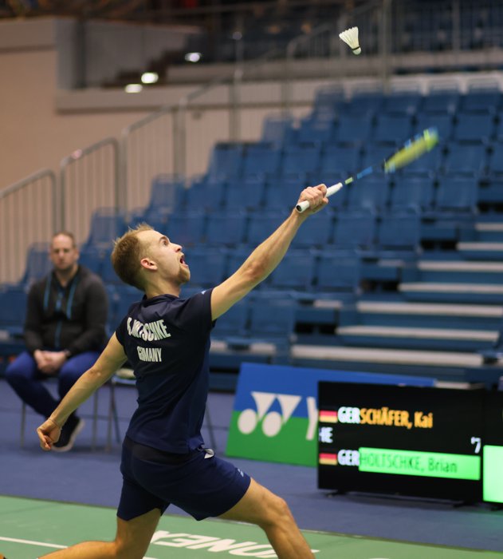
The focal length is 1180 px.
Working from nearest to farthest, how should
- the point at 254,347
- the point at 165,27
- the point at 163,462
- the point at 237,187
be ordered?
the point at 163,462 < the point at 254,347 < the point at 237,187 < the point at 165,27

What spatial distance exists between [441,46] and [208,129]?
3.72 m

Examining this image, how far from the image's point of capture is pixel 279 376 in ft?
29.1

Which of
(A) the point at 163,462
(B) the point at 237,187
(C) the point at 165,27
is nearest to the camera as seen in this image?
(A) the point at 163,462

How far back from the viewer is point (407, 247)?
1340 cm

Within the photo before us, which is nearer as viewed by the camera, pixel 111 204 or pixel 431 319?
pixel 431 319

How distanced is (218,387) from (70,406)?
7700 mm

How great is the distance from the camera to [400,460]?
7398 mm

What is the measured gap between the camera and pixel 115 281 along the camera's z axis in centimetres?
1431

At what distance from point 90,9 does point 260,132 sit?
4.26 meters

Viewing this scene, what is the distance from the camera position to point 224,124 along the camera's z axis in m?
17.1

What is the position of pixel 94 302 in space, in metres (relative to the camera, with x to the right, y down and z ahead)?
(-1.24, 0.18, 9.29)

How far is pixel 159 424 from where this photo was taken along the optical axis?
14.7 ft

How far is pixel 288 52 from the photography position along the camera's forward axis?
1650 cm

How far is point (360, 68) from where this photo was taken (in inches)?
685

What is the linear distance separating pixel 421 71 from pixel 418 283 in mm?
5040

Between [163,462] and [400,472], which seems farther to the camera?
[400,472]

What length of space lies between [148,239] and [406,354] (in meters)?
7.63

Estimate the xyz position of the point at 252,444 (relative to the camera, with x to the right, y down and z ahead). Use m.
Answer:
(0.01, 1.24, 8.92)

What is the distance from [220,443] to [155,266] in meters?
5.11

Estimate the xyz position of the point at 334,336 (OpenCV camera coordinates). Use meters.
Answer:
(0.89, 0.61, 12.66)

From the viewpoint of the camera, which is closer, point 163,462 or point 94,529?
point 163,462

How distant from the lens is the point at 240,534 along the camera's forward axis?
22.0ft
